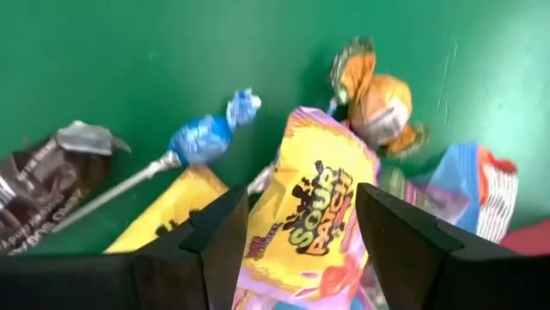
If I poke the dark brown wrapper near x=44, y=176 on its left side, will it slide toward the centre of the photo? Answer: yes
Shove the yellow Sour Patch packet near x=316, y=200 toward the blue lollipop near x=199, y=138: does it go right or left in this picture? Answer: left
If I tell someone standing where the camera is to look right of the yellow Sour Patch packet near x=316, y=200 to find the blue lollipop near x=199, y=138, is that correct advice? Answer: no
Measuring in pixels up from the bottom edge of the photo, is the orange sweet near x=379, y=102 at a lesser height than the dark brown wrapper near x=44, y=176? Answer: no
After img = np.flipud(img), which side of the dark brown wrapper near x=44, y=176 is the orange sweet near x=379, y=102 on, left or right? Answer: right
